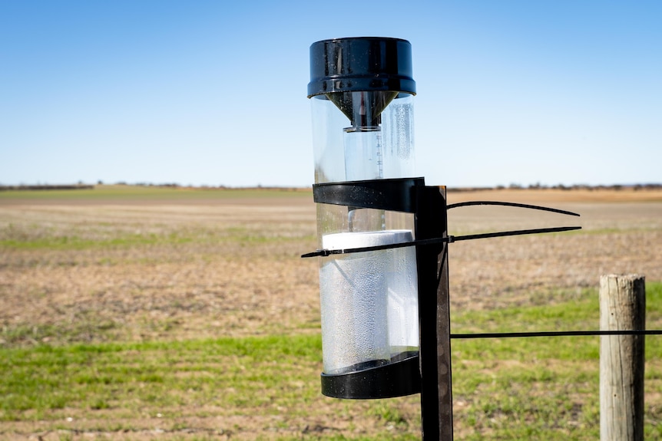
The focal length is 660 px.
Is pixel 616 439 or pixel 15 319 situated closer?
pixel 616 439

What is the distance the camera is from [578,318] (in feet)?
33.8

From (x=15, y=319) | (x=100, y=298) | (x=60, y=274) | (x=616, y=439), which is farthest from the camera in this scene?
(x=60, y=274)

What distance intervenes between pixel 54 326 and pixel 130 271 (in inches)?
285

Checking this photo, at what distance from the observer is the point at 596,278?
48.1 ft

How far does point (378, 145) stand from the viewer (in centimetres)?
204

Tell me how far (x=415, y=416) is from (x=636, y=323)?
333 cm

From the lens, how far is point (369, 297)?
1.98 metres

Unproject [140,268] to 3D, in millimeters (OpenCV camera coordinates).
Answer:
(-5259, 1317, 18297)

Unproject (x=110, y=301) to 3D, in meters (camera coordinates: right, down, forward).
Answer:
(-4.22, 1.56, 12.68)

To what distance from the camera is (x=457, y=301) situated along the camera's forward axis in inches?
485

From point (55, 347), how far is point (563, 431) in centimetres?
661

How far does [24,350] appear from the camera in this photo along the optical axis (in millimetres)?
8773

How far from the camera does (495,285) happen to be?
46.3 feet

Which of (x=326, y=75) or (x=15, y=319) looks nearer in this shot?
(x=326, y=75)

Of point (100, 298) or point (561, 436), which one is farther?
point (100, 298)

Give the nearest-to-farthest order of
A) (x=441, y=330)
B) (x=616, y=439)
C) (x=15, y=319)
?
(x=441, y=330) → (x=616, y=439) → (x=15, y=319)

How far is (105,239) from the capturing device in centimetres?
2792

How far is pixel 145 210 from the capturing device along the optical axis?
56.2 m

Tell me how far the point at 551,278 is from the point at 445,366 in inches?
549

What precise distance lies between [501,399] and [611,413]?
3104 mm

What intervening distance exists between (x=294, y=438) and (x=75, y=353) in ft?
14.1

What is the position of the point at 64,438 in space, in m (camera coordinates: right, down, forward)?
(-2.25, 1.84, 5.58)
